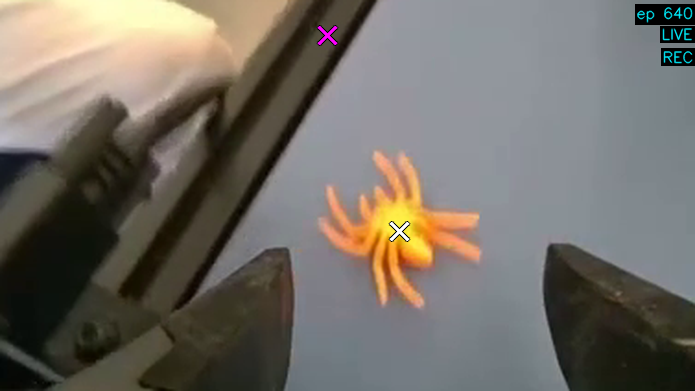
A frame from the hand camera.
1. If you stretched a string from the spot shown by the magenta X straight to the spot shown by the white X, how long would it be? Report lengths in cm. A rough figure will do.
6
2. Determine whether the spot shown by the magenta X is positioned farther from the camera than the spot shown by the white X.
Yep
